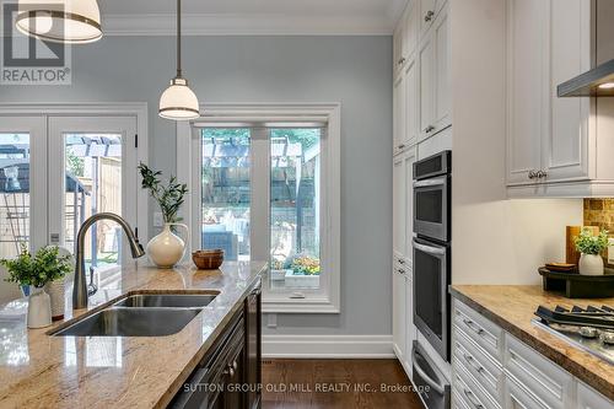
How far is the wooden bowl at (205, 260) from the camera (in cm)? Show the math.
Endpoints: (192, 260), (223, 259)
Real size ≈ 18.6 cm
Apparent size = √((223 − 192)² + (260 − 259)²) = 31 px
Focal length ≈ 420 px
Depth = focal length × real size ÷ apparent size = 420 × 18.6 ÷ 31 = 252.0 cm
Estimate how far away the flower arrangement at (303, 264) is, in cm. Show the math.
Endpoints: (290, 265), (319, 265)
Real size ≈ 27.0 cm
Apparent size = 319 − 290 = 29 px
Depth = focal length × real size ÷ apparent size = 420 × 27.0 ÷ 29 = 391.0 cm
